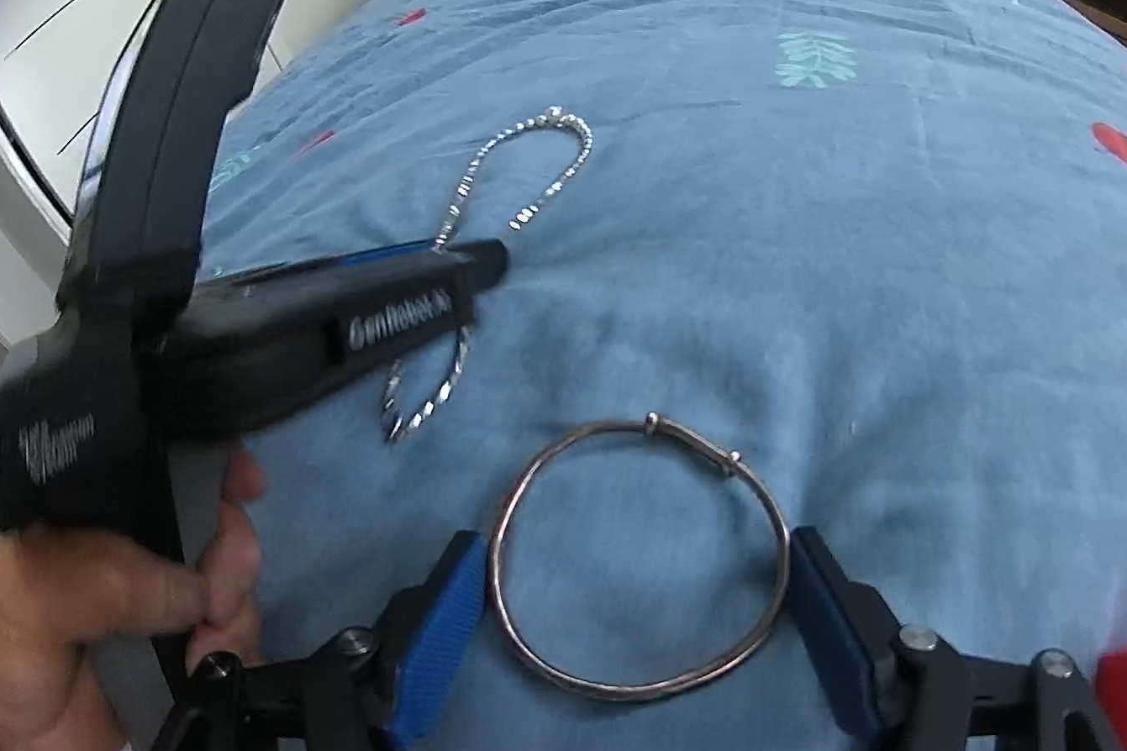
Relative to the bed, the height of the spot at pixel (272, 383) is 6.9 cm.
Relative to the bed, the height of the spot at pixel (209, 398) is 7.5 cm.
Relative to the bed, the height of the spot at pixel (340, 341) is 6.1 cm.
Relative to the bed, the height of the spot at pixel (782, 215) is 0.0 cm.
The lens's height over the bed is 11.7 cm.
